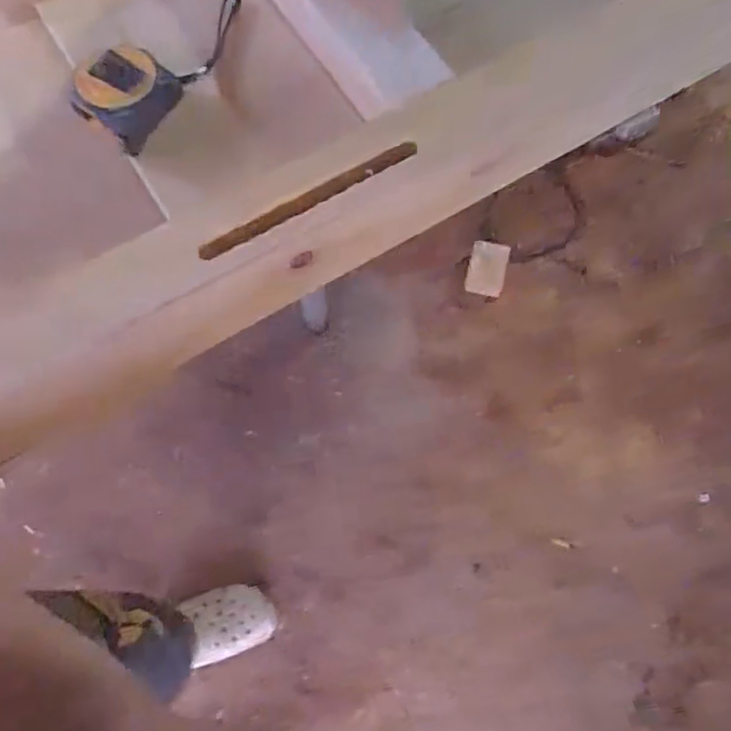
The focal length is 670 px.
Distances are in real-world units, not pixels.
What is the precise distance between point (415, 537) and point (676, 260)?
80.3cm

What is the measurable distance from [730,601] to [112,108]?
118.4cm

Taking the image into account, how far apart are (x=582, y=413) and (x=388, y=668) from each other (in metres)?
0.616

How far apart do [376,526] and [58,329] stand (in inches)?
37.14

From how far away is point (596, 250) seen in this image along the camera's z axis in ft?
4.657

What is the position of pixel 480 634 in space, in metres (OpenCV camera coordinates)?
(0.196, 0.461, 1.152)

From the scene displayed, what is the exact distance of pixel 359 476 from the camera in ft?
4.172

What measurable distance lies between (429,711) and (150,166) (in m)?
0.981

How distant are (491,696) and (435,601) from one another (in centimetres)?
17.3

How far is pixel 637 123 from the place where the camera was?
141.5cm

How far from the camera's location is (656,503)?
4.115 feet

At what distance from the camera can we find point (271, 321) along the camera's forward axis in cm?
135.0

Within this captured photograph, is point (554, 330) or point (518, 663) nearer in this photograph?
point (518, 663)

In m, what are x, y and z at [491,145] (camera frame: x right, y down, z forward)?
(0.081, -0.142, 0.433)

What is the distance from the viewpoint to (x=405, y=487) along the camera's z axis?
4.169 feet

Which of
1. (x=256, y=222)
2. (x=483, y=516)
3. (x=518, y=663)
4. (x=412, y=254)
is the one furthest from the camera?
(x=412, y=254)

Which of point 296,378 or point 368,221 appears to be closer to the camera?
point 368,221

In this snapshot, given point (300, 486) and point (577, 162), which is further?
point (577, 162)

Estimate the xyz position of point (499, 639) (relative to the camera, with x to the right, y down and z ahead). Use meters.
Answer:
(0.228, 0.467, 1.145)

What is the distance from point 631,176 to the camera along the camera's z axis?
1.433 meters

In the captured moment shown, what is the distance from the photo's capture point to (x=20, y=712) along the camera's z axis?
297mm

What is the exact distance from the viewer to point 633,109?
1.645ft

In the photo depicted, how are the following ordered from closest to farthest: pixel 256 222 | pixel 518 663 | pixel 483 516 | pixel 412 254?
pixel 256 222 → pixel 518 663 → pixel 483 516 → pixel 412 254
